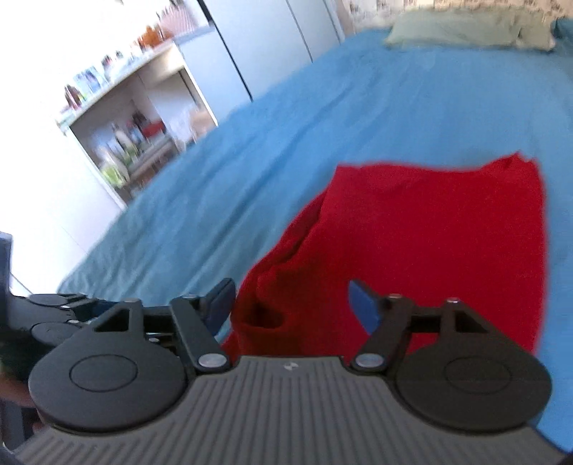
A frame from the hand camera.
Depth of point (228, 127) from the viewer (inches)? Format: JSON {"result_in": 23.7}
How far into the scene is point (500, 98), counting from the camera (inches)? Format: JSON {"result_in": 12.4}
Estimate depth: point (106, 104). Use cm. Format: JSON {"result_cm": 85.1}
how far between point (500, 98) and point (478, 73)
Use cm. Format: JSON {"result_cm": 17.2}
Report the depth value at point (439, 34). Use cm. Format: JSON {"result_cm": 59.4}
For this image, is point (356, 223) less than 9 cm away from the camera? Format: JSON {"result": false}
